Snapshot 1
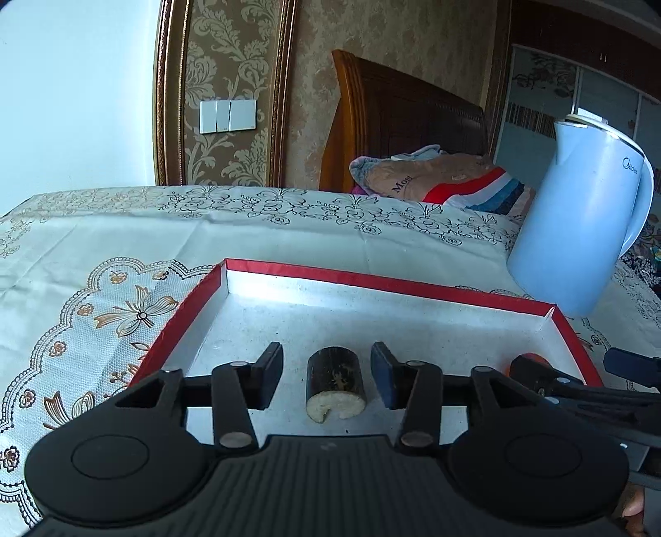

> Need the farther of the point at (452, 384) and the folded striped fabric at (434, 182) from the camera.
folded striped fabric at (434, 182)
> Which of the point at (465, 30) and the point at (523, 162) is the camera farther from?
point at (523, 162)
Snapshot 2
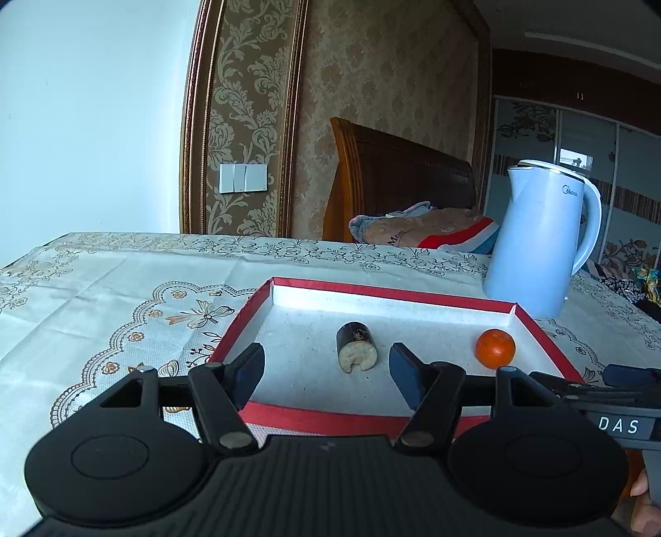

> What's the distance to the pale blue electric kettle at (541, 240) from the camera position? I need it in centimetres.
37.9
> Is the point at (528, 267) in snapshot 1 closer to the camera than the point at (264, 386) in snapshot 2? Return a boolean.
False
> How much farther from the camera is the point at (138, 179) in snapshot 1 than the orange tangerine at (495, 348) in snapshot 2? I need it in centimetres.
40.1
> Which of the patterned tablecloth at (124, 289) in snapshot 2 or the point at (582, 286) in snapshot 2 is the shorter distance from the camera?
patterned tablecloth at (124, 289) in snapshot 2
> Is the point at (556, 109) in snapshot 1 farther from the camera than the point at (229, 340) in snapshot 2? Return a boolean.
True
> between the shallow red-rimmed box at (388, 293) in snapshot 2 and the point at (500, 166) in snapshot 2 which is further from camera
point at (500, 166) in snapshot 2
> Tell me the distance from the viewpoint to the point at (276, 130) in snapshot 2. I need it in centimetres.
96.3
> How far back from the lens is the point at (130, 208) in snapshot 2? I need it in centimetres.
73.9
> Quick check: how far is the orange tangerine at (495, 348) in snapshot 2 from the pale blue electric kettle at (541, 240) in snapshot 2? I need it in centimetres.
22.6
